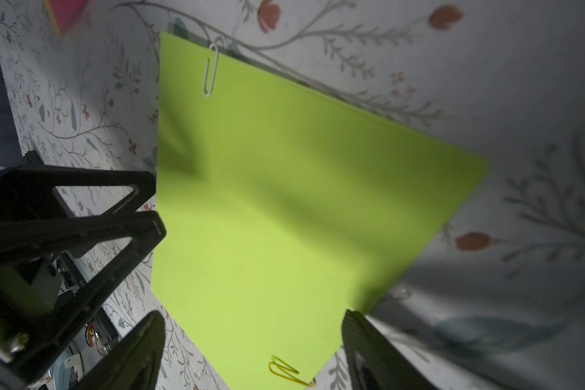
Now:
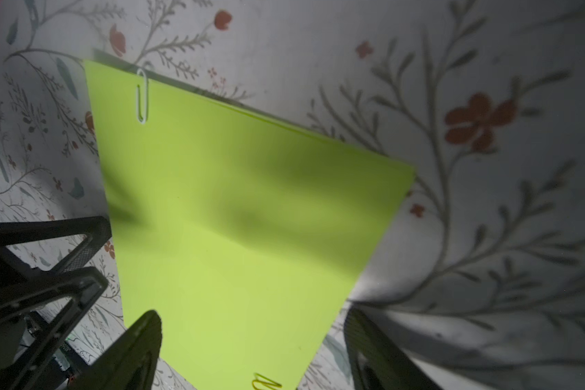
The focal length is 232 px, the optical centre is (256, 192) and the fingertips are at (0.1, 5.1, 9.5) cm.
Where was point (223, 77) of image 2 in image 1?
[413, 86]
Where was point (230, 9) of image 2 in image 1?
[463, 6]
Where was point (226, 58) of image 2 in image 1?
[428, 65]
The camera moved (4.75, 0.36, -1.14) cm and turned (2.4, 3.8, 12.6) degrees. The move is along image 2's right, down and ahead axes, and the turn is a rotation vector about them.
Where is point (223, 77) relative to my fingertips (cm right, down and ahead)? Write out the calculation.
Same point in image 1: (413, 86)
Lens distortion: small
Without the rotation = (413, 86) rotated by (-2.4, -3.8, -12.6) degrees = (365, 73)
Parallax in x = 365 - 223 = 142 px
Pixels from centre = 365 - 256 = 109 px
Depth = (focal length * move right - pixels from centre * move ahead) / parallax = (232 * 4.75 - 109 * (-1.14)) / 142 = (1102 - (-124.26)) / 142 = 1226.26 / 142 = 8.6 cm
Right of the camera ~ -1.2 cm
Down from the camera ~ -4.0 cm
From the fingertips = (right, down, depth) - fingertips = (-1.2, -4.0, 8.6) - (0.1, 5.1, 9.5) = (-1.3, -9.1, -0.9) cm
Is that point where the fingertips would close? no
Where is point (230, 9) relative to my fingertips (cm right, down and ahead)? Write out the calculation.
Same point in image 1: (463, 6)
Lens distortion: small
Without the rotation = (463, 6) rotated by (-2.4, -3.8, -12.6) degrees = (391, -6)
Parallax in x = 391 - 230 = 161 px
Pixels from centre = 391 - 256 = 135 px
Depth = (focal length * move right - pixels from centre * move ahead) / parallax = (232 * 4.75 - 135 * (-1.14)) / 161 = (1102 - (-153.9)) / 161 = 1255.9 / 161 = 7.8 cm
Right of the camera ~ -0.9 cm
Down from the camera ~ -5.7 cm
From the fingertips = (right, down, depth) - fingertips = (-0.9, -5.7, 7.8) - (0.1, 5.1, 9.5) = (-1.0, -10.8, -1.7) cm
Is that point where the fingertips would close? no
